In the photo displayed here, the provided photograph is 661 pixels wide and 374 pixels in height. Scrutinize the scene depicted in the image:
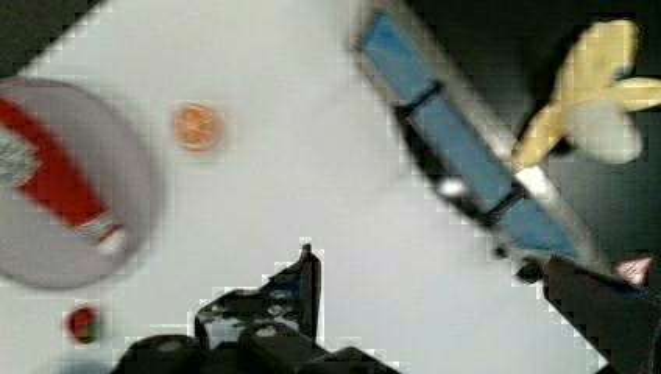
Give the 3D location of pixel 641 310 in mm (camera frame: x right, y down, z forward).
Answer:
(76, 32, 121)

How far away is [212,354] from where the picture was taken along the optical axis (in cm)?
10.0

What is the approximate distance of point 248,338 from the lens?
0.097 meters

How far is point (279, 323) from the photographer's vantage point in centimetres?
10.4

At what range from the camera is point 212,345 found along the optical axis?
103 millimetres

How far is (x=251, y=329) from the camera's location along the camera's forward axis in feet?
0.329

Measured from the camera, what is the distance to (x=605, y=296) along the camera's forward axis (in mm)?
136

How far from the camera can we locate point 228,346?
10.2cm

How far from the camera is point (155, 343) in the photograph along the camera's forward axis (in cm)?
9.4

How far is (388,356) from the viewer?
0.527 meters

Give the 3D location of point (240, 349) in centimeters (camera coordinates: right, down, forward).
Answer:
(-2.0, 3.4, 9.7)
